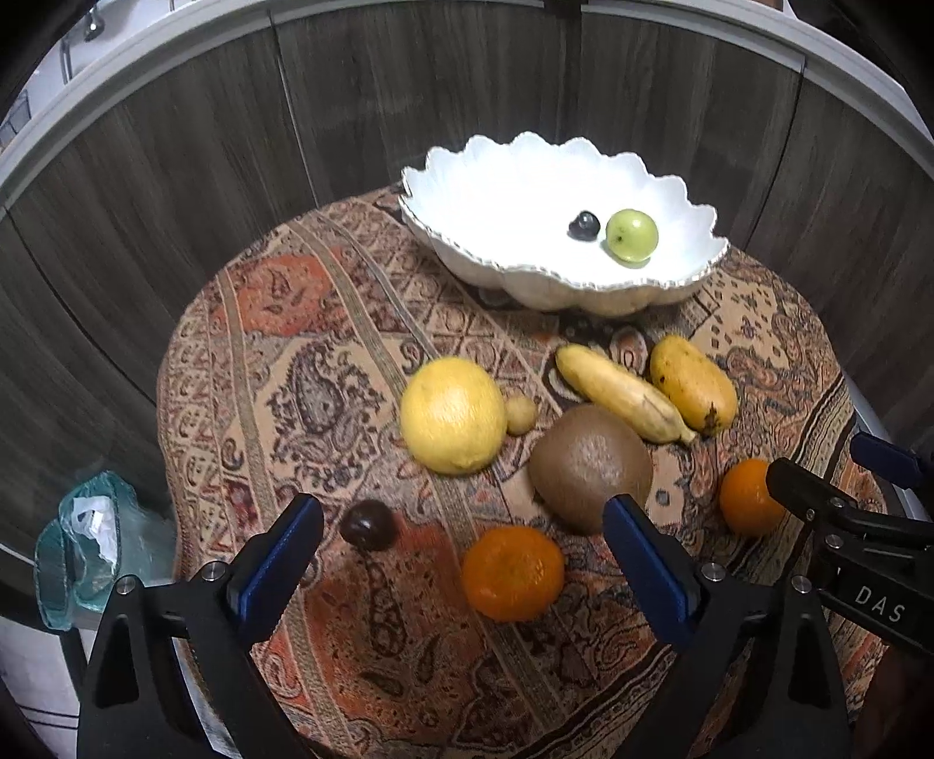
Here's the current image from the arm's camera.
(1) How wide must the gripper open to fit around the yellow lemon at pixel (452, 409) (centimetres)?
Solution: 5.0
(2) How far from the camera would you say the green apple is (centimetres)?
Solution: 26.1
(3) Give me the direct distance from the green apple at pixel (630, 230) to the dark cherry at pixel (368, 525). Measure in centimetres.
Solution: 29.6
